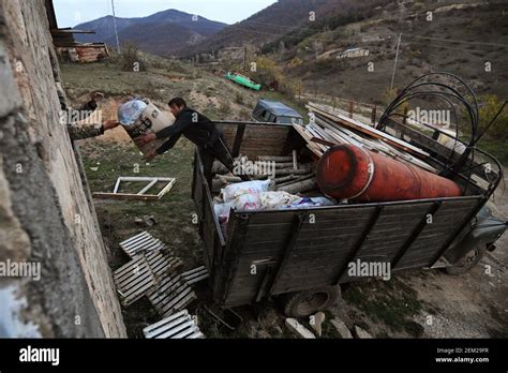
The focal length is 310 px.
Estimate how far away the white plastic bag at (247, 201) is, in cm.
359.4
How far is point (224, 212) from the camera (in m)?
3.729
